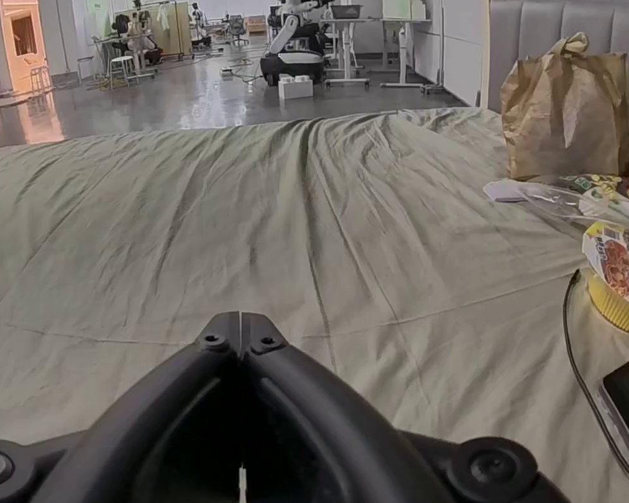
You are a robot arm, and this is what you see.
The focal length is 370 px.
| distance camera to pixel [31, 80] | 485cm |
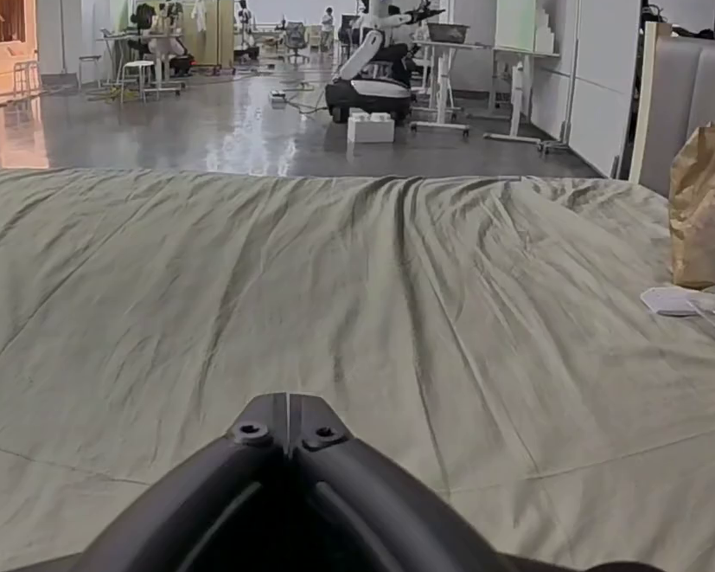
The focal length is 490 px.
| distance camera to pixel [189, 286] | 57cm |
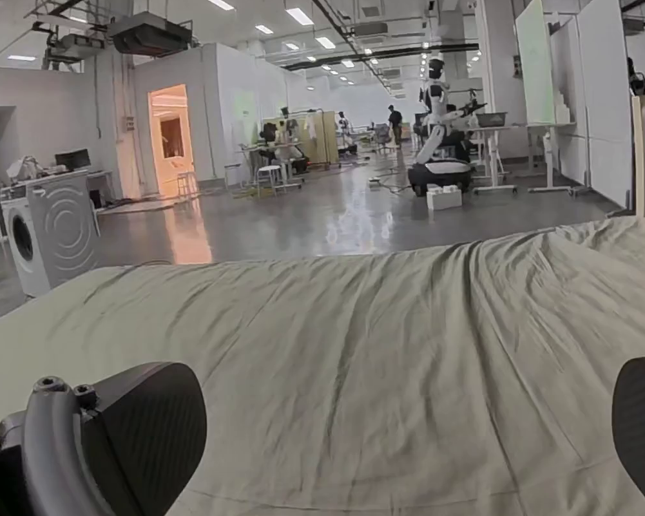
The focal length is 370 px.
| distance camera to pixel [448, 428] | 40cm |
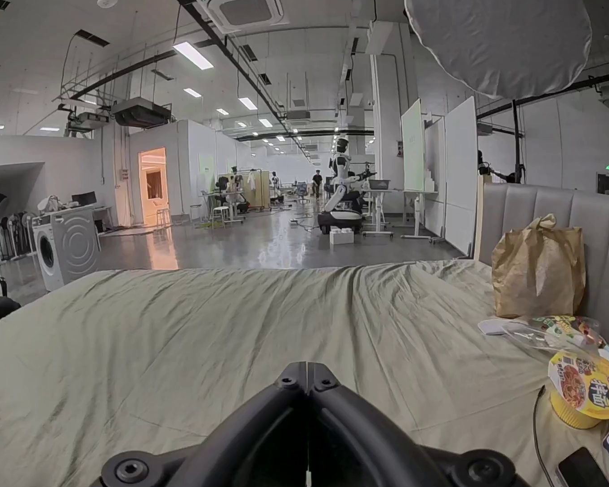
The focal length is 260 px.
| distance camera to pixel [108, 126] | 545cm |
